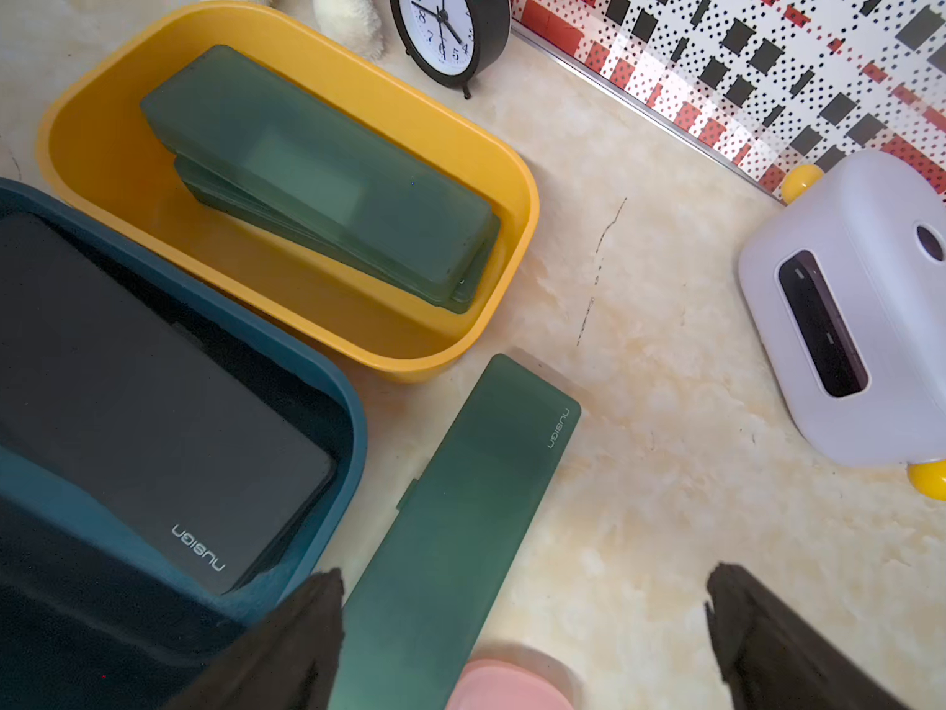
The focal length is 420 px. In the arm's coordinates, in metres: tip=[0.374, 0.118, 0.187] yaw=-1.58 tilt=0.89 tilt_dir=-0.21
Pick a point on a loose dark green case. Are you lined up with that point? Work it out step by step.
Loose dark green case: at (456, 535)
Where the gripper would land if it went straight down: (457, 577)
Error right in the image: about -0.002 m
Error up in the image: about 0.020 m
Image right, in the arm's axes = (cos(yaw), sin(yaw)) = (cos(-1.58), sin(-1.58)) = (-0.009, -1.000)
Image up, in the arm's axes = (-sin(yaw), cos(yaw)) = (1.000, -0.009)
Move = error right * image right + error up * image up = -0.002 * (-0.009, -1.000) + 0.020 * (1.000, -0.009) = (0.020, 0.002) m
Target = tip + move = (0.374, 0.118) + (0.020, 0.002) = (0.394, 0.120) m
Distance to move = sqrt(0.020^2 + 0.002^2) = 0.02010 m
Lined up (within 0.02 m)? 0.02010 >= 0.02, so no
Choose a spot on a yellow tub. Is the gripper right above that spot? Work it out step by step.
Yellow tub: at (90, 162)
Where the gripper would land if it went straight down: (457, 577)
Error right in the image: about -0.220 m
Error up in the image: about 0.195 m
Image right, in the arm's axes = (cos(yaw), sin(yaw)) = (cos(-1.58), sin(-1.58)) = (-0.009, -1.000)
Image up, in the arm's axes = (-sin(yaw), cos(yaw)) = (1.000, -0.009)
Move = error right * image right + error up * image up = -0.220 * (-0.009, -1.000) + 0.195 * (1.000, -0.009) = (0.197, 0.218) m
Target = tip + move = (0.374, 0.118) + (0.197, 0.218) = (0.571, 0.336) m
Distance to move = sqrt(0.197^2 + 0.218^2) = 0.294 m
Lined up (within 0.02 m)? 0.294 >= 0.02, so no
